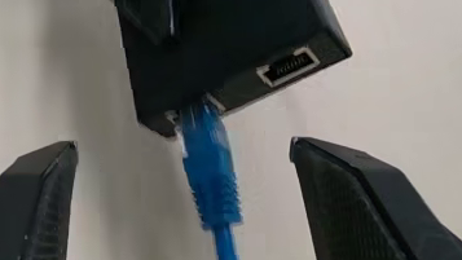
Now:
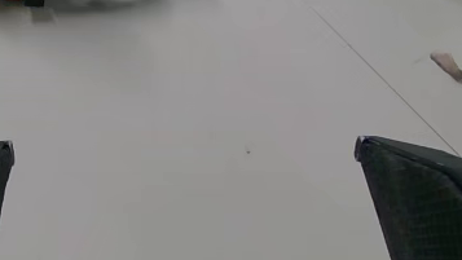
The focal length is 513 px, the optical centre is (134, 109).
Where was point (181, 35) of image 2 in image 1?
hidden
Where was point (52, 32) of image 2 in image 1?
hidden
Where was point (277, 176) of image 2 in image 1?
hidden
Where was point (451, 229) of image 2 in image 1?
on the gripper
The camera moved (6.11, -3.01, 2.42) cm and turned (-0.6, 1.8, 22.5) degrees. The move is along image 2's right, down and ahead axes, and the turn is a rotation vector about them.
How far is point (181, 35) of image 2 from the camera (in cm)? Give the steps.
In image 1: hidden, so can't triangulate
Depth by eye ≈ 31.9 cm
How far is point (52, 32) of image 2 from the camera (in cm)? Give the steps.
In image 1: hidden, so can't triangulate
Depth by eye ≈ 30.6 cm
